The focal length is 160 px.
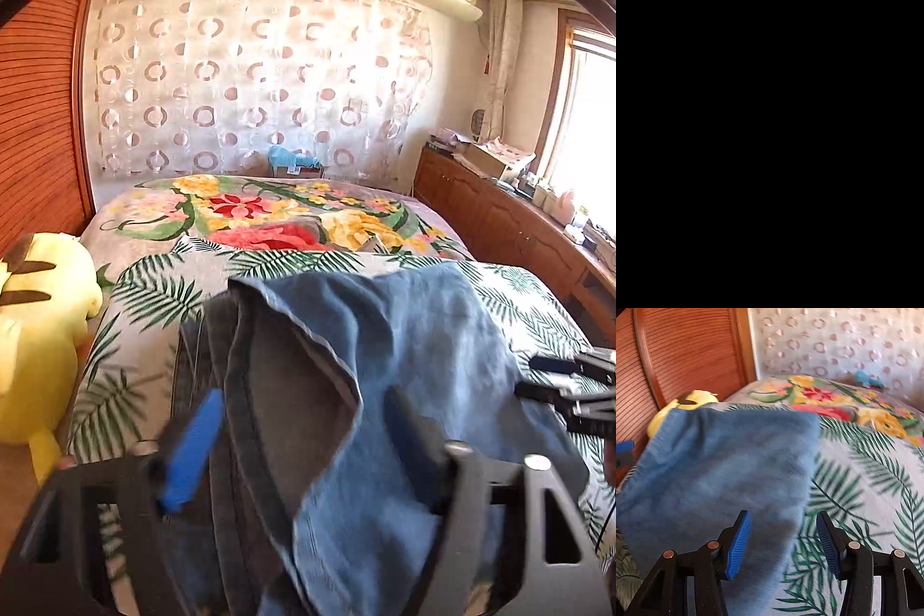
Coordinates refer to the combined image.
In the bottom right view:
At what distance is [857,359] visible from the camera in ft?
4.334

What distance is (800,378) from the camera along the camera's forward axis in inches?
46.60

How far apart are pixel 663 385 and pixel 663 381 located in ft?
0.066

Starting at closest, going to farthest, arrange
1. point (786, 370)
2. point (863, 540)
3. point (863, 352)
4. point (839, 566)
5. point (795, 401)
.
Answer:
point (839, 566) → point (863, 540) → point (795, 401) → point (863, 352) → point (786, 370)

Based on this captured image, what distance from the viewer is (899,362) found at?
3.409 feet

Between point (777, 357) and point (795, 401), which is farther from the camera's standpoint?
point (777, 357)

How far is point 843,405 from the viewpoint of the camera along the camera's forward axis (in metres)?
0.898

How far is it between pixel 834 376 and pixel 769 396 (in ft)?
3.757

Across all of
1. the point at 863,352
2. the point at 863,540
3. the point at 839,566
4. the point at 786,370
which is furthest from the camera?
the point at 786,370

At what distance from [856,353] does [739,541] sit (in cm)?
195.7

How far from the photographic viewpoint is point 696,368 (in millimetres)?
771

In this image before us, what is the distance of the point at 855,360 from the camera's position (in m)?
1.342

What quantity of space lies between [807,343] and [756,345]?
70.6cm

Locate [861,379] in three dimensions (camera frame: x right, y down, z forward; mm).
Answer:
(960, -925, 1383)

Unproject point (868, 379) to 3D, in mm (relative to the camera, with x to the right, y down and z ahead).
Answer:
(1024, -922, 1347)

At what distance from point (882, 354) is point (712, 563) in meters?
1.991

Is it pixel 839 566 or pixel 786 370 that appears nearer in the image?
pixel 839 566

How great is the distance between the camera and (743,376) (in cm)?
115.2

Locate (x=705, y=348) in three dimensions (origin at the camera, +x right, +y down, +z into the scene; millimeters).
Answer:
(-410, -699, 754)

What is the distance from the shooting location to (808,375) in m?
1.767

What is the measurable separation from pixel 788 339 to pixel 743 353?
90.1 centimetres

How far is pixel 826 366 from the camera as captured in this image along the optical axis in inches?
61.74

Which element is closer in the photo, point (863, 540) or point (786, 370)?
point (863, 540)
